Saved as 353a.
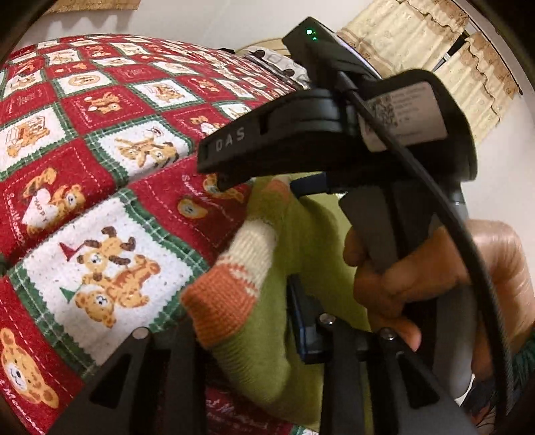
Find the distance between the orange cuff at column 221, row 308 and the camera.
6.7 cm
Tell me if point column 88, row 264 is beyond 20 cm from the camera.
no
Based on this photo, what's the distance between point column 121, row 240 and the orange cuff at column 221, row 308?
7.1 cm
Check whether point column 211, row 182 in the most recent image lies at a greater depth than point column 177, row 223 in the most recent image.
yes
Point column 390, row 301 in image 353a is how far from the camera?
7.3 cm
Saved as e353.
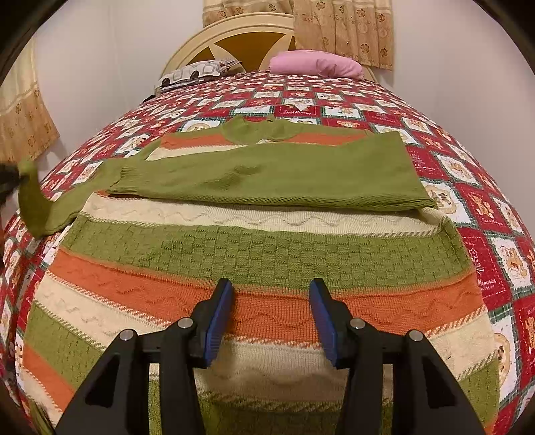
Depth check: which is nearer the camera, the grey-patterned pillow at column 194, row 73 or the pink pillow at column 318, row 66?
the pink pillow
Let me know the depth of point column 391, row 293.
10.7 cm
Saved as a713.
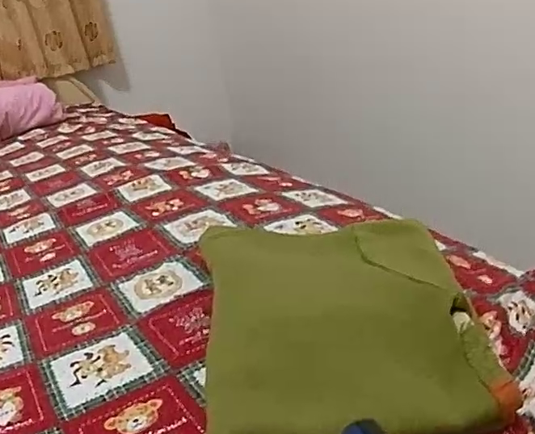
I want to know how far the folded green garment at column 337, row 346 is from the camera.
31.9 cm
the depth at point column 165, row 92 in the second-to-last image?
113.5 cm
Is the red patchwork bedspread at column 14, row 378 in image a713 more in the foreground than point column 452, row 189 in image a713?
yes
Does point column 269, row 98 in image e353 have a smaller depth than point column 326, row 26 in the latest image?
yes
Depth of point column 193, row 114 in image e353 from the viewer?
44.8 cm
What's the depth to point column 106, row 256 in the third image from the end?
8.3 cm
